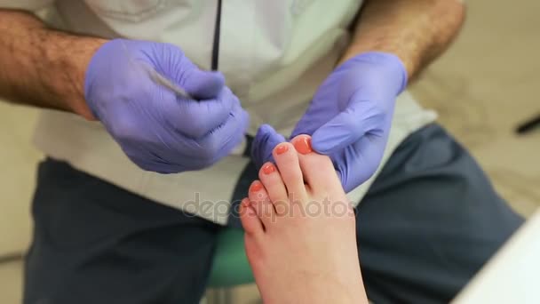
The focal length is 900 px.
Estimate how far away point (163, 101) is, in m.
0.72
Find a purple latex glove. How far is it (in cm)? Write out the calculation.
Location: (161, 108)
Endpoints: (90, 64), (232, 148)
Size in the image = sqrt((232 - 90)**2 + (148 - 64)**2) = 165 px
Actual size ~ 13.5 cm
Distance = focal length * actual size / size in the image = 900 * 13.5 / 165 = 73.6 cm
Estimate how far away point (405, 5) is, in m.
0.95
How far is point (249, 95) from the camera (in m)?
0.88
